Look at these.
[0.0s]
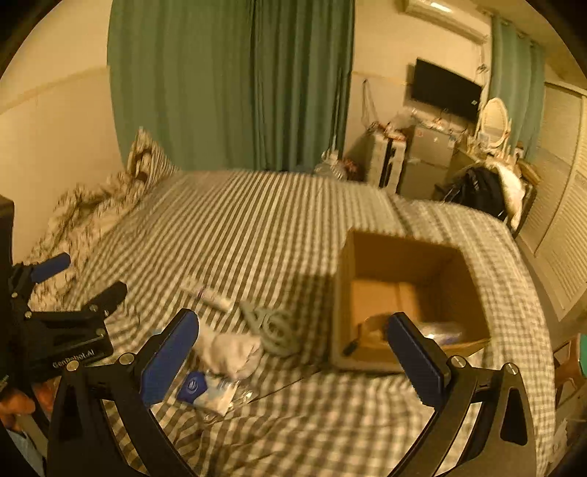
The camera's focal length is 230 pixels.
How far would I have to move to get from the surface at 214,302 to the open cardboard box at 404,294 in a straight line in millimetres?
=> 337 millimetres
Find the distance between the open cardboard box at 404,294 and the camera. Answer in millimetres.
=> 376 millimetres
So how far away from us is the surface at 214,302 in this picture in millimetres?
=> 356 millimetres
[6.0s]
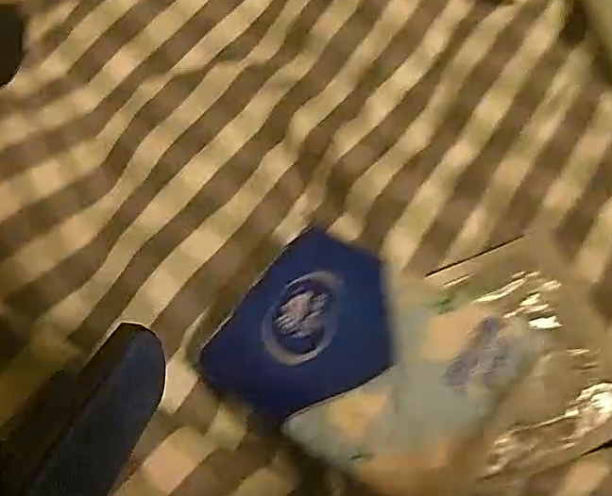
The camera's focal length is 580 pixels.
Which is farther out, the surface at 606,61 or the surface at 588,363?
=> the surface at 606,61
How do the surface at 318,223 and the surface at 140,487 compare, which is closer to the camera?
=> the surface at 140,487
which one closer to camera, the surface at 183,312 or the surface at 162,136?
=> the surface at 183,312
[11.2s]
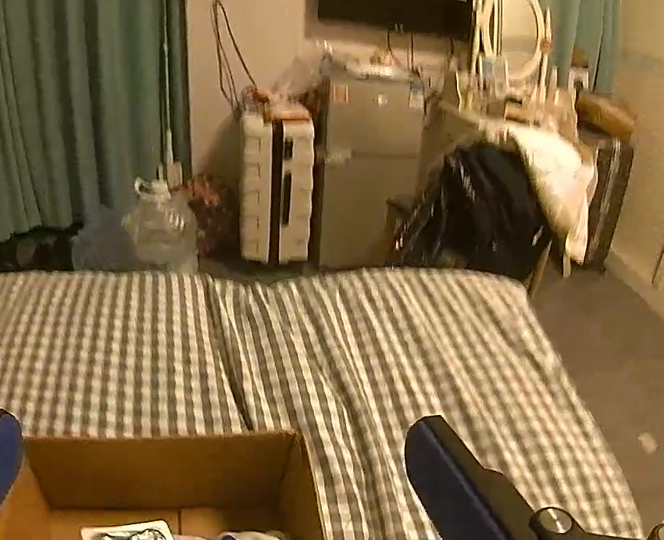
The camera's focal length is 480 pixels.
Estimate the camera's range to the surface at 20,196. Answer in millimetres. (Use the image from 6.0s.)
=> 157 millimetres
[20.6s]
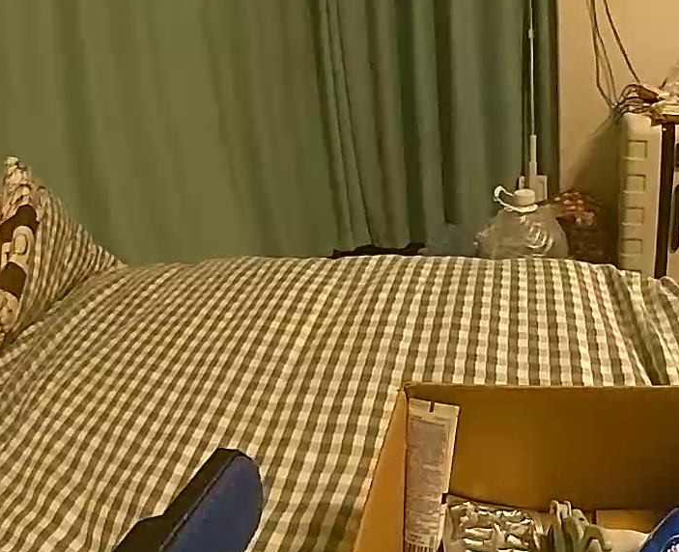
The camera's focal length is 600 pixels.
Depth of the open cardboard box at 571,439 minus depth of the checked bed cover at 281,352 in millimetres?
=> -266 millimetres
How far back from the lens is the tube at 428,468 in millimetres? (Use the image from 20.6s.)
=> 321 millimetres
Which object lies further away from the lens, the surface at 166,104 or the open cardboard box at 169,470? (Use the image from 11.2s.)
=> the surface at 166,104
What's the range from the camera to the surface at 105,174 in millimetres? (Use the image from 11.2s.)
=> 2061 millimetres
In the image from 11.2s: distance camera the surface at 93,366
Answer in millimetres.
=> 488 millimetres
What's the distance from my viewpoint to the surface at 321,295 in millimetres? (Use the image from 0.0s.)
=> 374 millimetres
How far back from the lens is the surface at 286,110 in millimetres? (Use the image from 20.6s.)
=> 2063 millimetres
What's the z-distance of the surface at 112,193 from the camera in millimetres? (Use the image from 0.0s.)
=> 519 millimetres
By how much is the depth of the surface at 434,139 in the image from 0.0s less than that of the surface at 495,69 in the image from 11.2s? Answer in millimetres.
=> 608 millimetres
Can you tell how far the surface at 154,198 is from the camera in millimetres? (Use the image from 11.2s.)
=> 1570 millimetres
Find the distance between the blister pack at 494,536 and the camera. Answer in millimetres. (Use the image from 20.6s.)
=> 324 millimetres
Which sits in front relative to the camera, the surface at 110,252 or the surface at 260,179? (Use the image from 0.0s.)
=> the surface at 110,252
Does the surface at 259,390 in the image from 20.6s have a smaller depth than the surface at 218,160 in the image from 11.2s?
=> yep
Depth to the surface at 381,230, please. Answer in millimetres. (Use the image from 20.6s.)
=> 2498 millimetres
